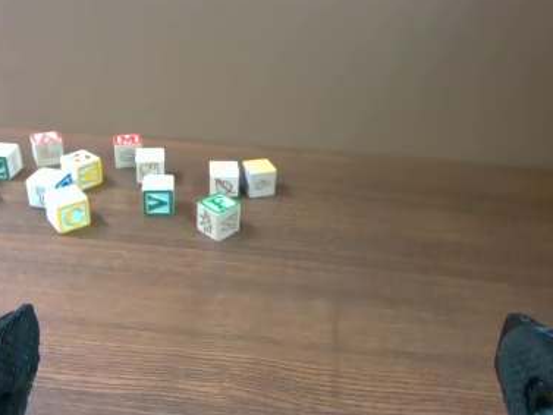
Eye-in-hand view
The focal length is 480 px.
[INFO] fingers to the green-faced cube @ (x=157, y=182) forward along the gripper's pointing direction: 346 millimetres
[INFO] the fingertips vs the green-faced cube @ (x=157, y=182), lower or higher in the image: lower
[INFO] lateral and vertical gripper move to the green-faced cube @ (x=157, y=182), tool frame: 111 millimetres left, then 142 millimetres down
